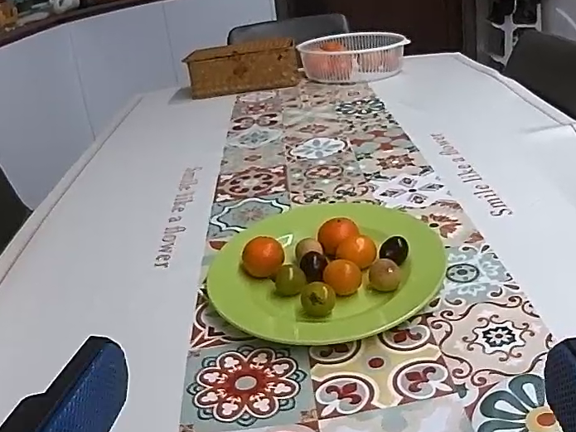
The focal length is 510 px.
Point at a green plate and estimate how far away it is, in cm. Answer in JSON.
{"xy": [251, 304], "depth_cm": 43.2}
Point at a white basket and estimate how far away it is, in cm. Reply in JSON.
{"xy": [352, 57], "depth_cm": 109.1}
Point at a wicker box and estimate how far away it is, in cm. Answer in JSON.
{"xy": [256, 65], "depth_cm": 113.3}
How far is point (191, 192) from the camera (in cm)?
68.4
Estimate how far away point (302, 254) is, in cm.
48.1
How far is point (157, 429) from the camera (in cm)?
32.6
